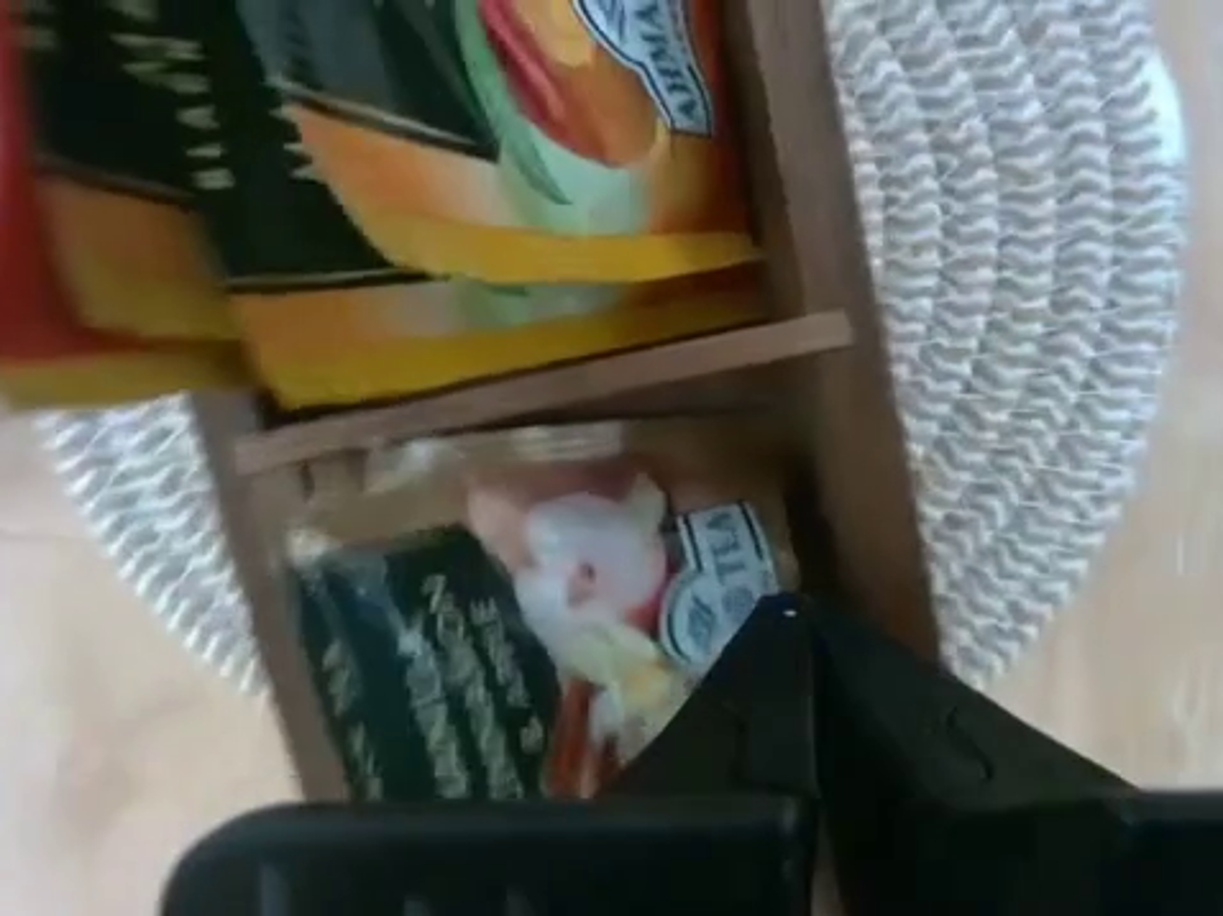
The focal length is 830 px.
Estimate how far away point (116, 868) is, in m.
0.154
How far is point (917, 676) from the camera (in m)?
0.078
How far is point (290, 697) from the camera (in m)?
0.098
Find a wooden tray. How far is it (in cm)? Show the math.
Position in the image: (799, 367)
Edges: (216, 477), (875, 316)
Size in pixels = √((875 - 216)² + (477 - 316)²) = 678 px
Actual size ≈ 8.2 cm
Depth = focal length × actual size / size in pixels = 830 × 8.2 / 678 = 10.0 cm
